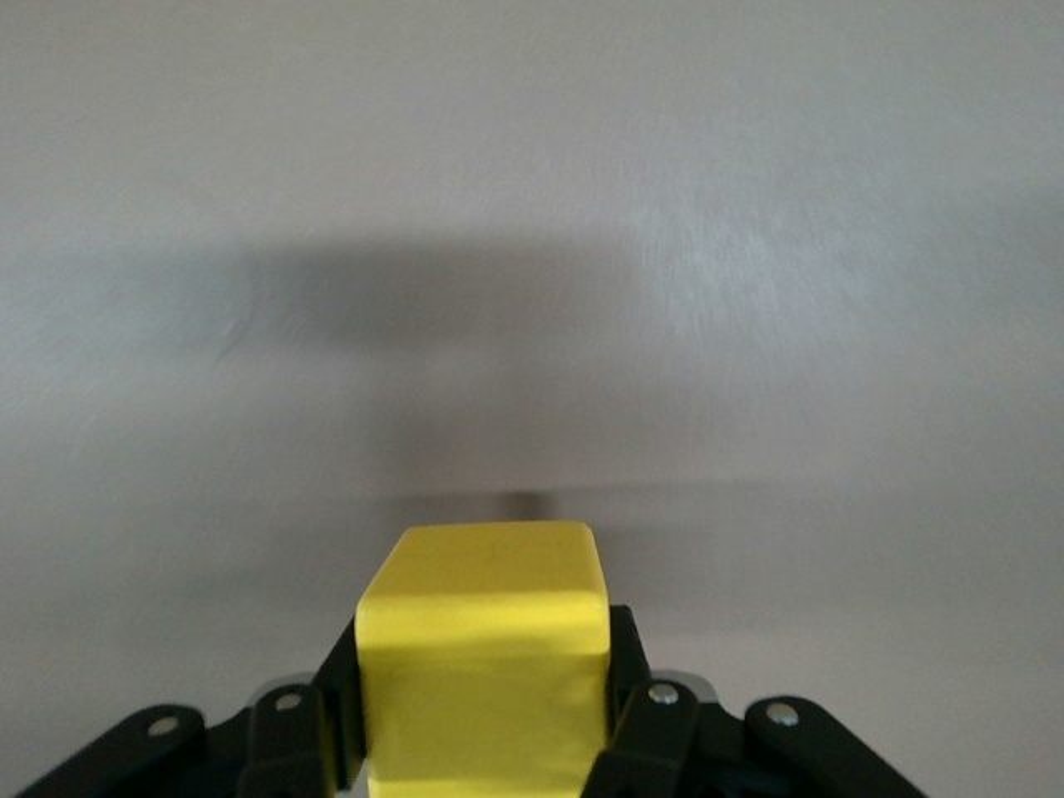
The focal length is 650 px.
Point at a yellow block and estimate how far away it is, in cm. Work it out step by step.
Location: (482, 622)
Opposite edges: (359, 660), (607, 660)
Size in pixels = 607 − 359 = 248 px
Actual size ≈ 5.0 cm
Distance from the camera = focal length × actual size / size in pixels = 650 × 5.0 / 248 = 13.1 cm
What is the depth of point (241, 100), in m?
0.189
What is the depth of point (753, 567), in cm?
20.3
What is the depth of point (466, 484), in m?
0.204
